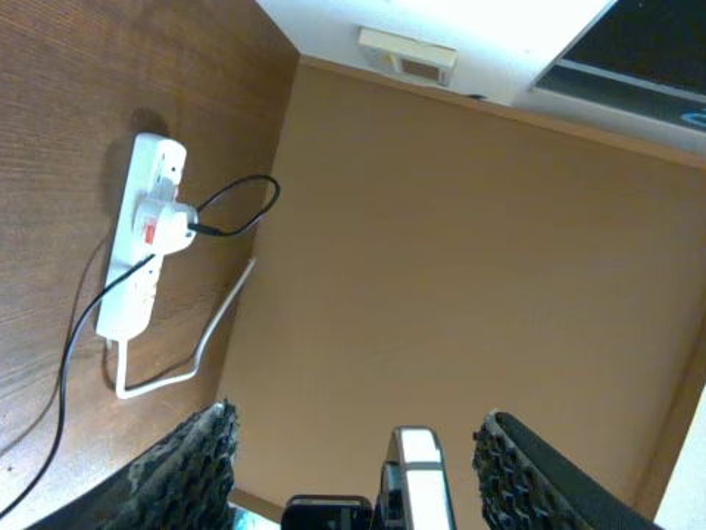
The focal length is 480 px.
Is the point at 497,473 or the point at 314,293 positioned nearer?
the point at 497,473

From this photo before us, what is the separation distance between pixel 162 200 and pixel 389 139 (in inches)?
18.05

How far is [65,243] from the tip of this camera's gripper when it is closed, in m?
0.391

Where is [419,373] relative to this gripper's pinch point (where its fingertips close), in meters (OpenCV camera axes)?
(0.117, 0.156, 0.743)

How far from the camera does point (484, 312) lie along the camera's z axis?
2.648ft

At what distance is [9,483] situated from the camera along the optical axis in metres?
0.421

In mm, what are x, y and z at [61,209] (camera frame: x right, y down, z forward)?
(-231, -44, 383)

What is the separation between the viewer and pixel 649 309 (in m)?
0.760

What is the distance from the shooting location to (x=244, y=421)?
91.8 centimetres

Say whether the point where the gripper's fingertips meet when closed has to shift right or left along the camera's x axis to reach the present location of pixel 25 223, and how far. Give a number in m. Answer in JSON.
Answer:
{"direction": "left", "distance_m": 0.241}

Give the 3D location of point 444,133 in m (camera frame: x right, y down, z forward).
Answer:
(0.154, -0.219, 0.793)

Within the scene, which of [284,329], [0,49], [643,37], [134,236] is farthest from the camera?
[284,329]

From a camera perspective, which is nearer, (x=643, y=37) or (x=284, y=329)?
(x=643, y=37)

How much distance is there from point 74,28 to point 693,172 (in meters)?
0.831

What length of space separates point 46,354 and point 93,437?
0.163 metres

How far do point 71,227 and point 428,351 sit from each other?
59.3cm

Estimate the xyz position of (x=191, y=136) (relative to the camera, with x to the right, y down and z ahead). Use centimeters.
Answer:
(-18.2, -14.6, 54.6)

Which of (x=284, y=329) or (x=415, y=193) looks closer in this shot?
(x=415, y=193)

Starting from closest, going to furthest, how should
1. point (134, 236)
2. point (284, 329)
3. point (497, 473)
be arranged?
point (497, 473) < point (134, 236) < point (284, 329)

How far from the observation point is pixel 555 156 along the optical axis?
764 millimetres

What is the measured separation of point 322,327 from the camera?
86.6 centimetres

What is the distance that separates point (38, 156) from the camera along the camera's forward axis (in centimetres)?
34.7

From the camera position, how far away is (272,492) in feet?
3.021

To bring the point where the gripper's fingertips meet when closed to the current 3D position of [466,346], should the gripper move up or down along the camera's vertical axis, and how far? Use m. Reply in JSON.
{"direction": "down", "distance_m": 0.106}

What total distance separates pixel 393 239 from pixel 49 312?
0.538 m

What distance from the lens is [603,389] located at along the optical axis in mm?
782

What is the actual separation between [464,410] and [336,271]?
1.083 ft
